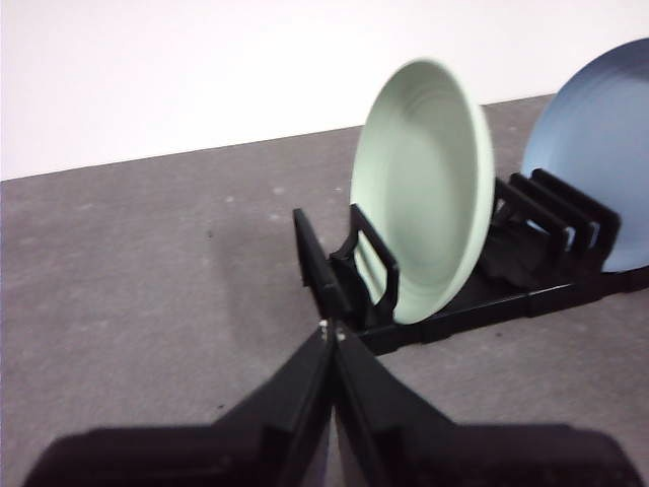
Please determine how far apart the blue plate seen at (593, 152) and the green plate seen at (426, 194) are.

197 millimetres

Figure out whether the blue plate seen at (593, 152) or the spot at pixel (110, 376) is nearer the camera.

The spot at pixel (110, 376)

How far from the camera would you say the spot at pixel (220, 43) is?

697 millimetres

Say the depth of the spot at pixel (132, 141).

734 millimetres

